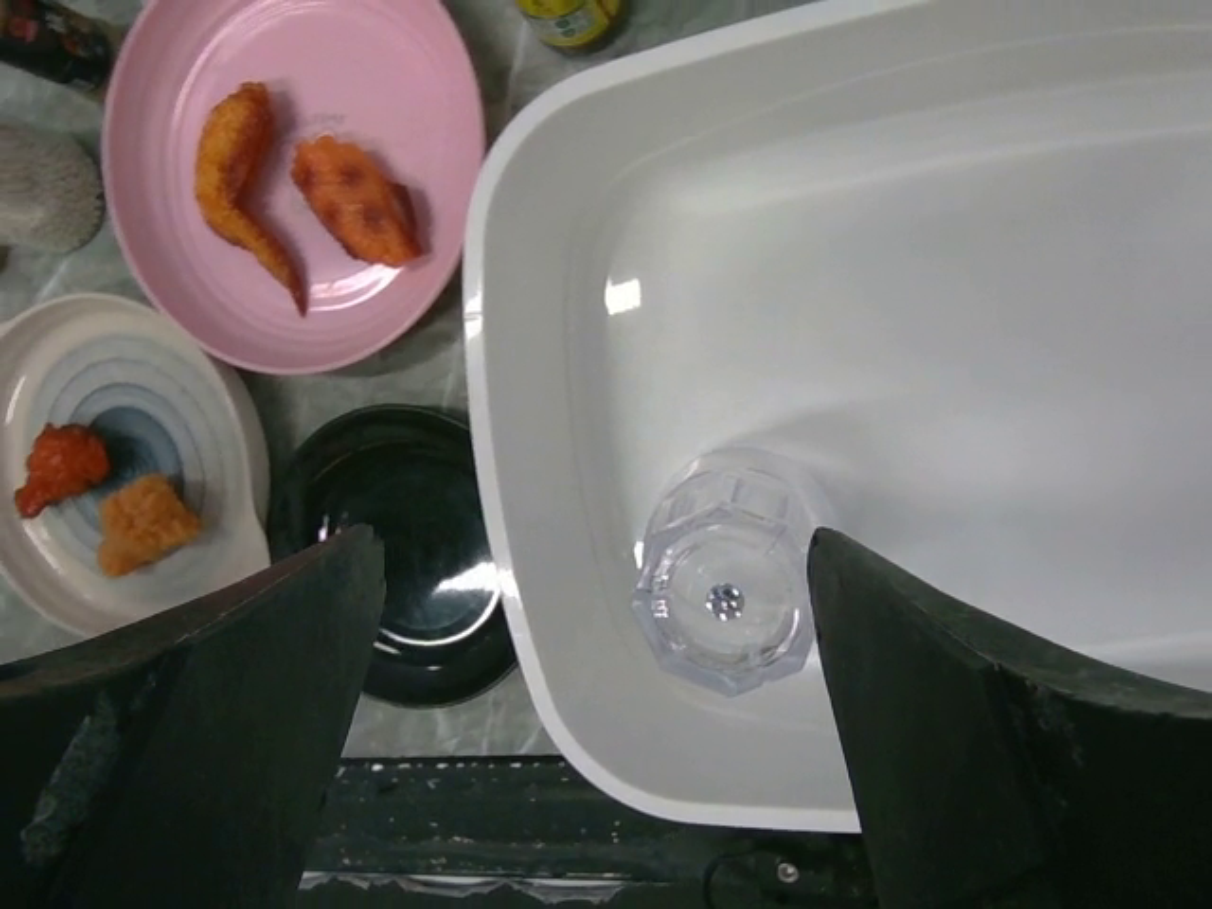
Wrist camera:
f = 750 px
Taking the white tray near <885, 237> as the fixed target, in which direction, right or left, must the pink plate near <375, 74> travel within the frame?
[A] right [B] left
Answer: [A]
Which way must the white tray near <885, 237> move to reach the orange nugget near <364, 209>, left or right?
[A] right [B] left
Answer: [B]
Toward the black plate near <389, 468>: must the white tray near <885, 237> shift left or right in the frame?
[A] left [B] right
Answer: [A]
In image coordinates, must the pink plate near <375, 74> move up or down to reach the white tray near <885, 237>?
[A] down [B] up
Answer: [A]
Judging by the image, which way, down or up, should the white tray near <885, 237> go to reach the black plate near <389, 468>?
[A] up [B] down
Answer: [B]
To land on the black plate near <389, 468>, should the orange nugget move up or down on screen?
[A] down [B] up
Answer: [A]
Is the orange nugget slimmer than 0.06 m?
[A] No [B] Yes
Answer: [B]
